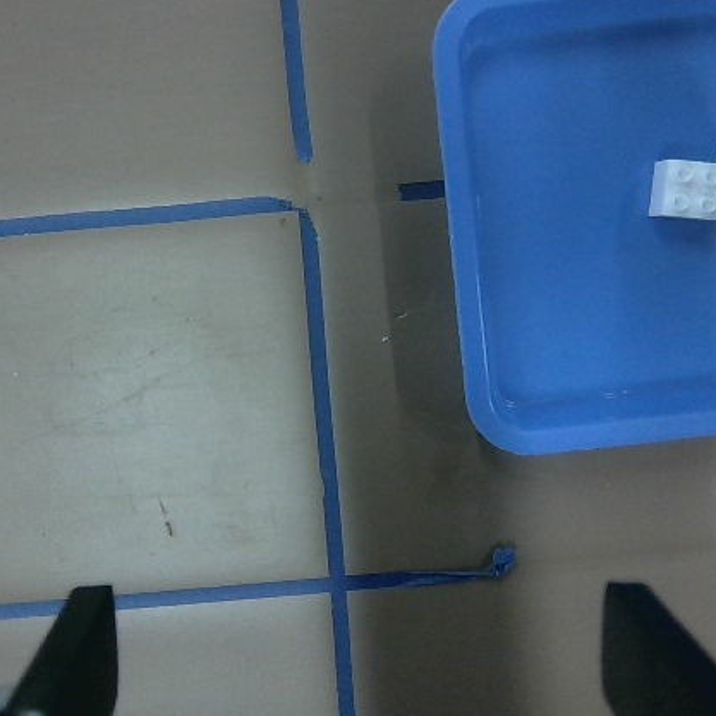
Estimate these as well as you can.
Q1. I'm aiming for the tray near (641,424): left or right from here?
1. right
2. left
A1. 1

Q2. So how far away from us is the tape scrap near (498,558) in this picture?
1. 105 cm
2. 50 cm
A2. 2

Q3. distance left right from fingers to the tape scrap near (498,558)?
1. 11 cm right
2. 11 cm left
A3. 1

